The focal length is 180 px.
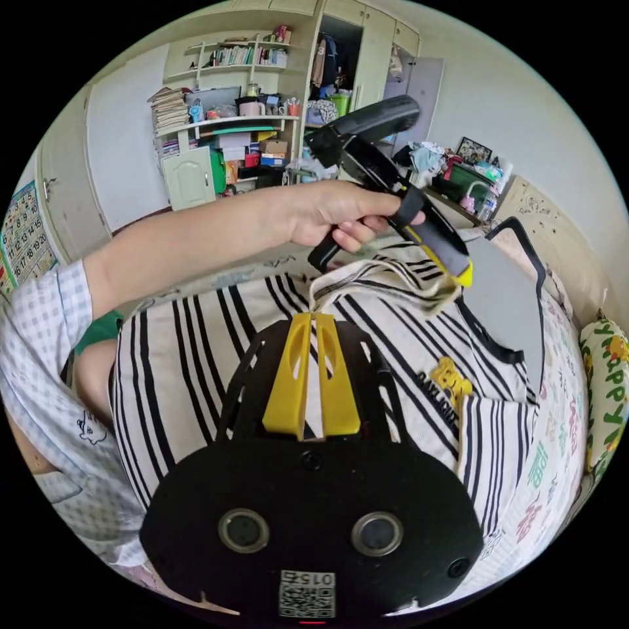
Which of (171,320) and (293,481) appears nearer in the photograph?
(293,481)

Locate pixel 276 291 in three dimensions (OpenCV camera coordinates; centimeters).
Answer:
(-6.0, -4.1, 27.3)

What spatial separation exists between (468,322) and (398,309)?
150 mm

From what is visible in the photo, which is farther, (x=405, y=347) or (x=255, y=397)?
(x=405, y=347)

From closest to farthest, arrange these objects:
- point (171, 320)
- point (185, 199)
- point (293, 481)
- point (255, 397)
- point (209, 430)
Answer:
point (293, 481), point (255, 397), point (209, 430), point (171, 320), point (185, 199)

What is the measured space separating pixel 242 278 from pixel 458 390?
0.37 metres

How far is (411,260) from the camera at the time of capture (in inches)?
15.55

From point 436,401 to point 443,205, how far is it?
1623 mm

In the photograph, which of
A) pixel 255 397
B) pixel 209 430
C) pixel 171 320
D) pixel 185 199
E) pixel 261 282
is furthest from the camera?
pixel 185 199

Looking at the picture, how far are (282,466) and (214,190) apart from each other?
6.308ft

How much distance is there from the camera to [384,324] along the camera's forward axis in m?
0.26

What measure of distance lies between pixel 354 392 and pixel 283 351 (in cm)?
3.9

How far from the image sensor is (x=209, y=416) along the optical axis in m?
0.15

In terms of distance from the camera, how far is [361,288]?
0.29m

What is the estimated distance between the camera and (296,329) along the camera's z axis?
0.10 m

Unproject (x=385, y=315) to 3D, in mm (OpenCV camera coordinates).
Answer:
(109, -5, 274)

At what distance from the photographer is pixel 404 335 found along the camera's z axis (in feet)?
0.83

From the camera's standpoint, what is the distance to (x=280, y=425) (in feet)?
0.19

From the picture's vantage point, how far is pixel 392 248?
440 mm

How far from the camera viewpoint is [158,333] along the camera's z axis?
19.9 centimetres

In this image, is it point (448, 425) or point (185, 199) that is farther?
point (185, 199)

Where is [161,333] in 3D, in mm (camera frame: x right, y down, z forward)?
(-211, 21, 200)

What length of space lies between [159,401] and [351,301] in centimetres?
28.9
